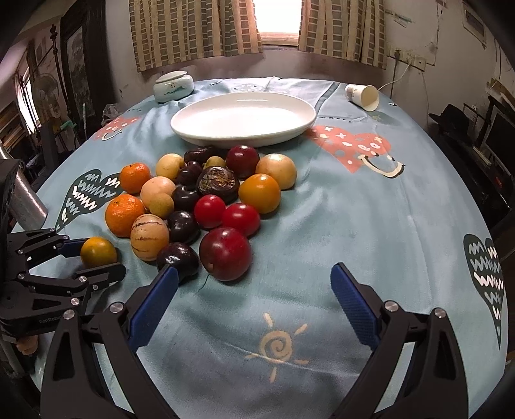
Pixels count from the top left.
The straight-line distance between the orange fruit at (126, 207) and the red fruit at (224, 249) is 0.116 meters.
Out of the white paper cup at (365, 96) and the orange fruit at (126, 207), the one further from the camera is the white paper cup.
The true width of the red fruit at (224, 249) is 0.040 meters.
